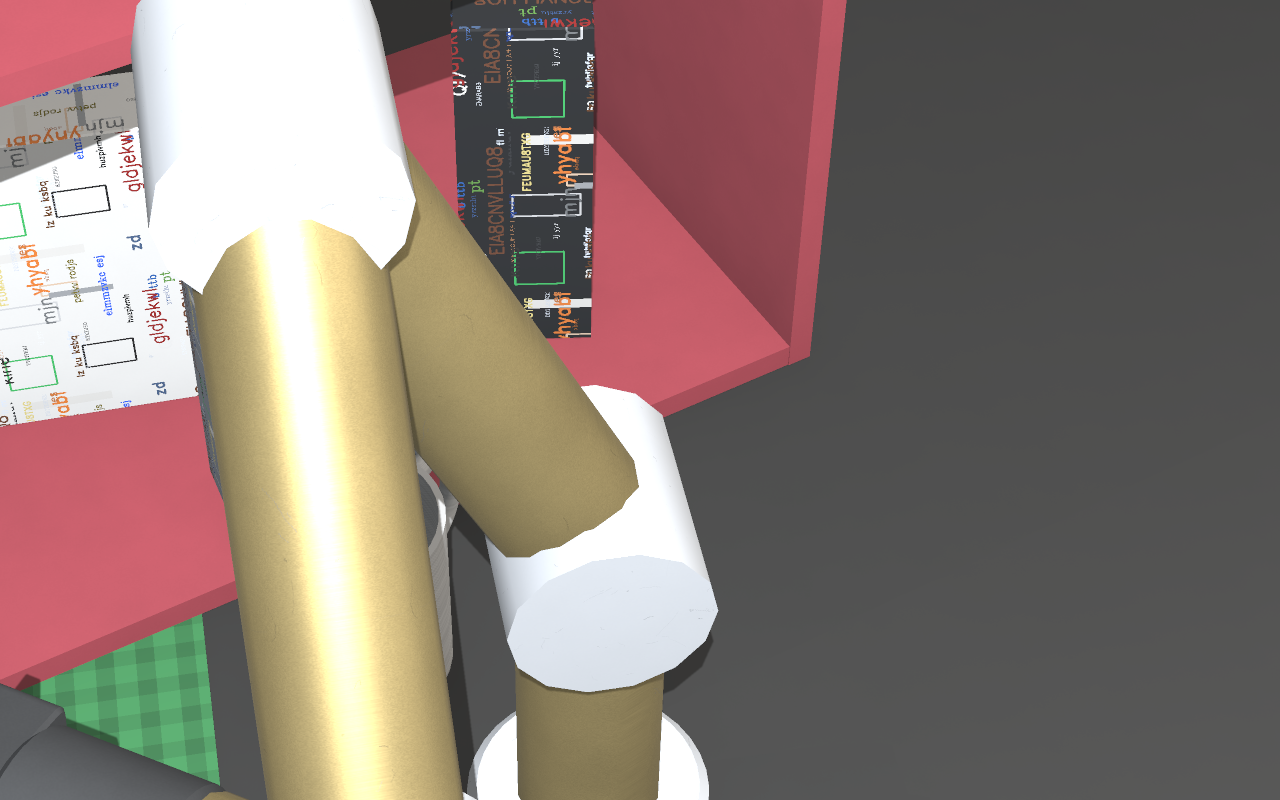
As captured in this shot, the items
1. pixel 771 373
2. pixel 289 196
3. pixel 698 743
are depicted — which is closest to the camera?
pixel 289 196

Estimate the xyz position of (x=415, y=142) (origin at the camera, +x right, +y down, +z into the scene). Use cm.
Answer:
(-11.9, -13.7, 131.6)

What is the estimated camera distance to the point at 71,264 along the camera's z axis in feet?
3.630

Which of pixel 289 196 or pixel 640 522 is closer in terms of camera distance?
pixel 289 196

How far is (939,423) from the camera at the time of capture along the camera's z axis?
1.203 m

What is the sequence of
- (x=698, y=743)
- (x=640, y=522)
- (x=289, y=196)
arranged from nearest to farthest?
(x=289, y=196) < (x=640, y=522) < (x=698, y=743)

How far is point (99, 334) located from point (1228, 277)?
570 mm

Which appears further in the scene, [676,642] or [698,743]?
[698,743]

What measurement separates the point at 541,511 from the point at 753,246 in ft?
1.308

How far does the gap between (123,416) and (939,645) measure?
0.397 metres

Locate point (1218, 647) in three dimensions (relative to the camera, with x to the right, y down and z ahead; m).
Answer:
(0.259, 0.111, 1.112)

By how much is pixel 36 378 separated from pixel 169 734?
19.3 centimetres

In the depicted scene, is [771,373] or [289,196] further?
[771,373]

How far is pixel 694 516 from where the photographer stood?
1158mm

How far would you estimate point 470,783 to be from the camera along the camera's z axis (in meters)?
1.014

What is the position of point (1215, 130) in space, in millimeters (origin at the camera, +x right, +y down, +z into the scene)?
(315, -148, 1359)

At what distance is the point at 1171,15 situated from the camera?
1428 mm

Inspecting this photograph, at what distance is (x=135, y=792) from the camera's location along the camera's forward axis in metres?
0.760

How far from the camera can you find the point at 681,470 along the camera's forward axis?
1178 mm

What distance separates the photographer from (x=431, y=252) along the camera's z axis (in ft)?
2.482

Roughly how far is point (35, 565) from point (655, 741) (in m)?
0.316

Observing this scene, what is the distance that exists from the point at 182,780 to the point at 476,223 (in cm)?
44.2

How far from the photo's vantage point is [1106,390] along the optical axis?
4.004 ft
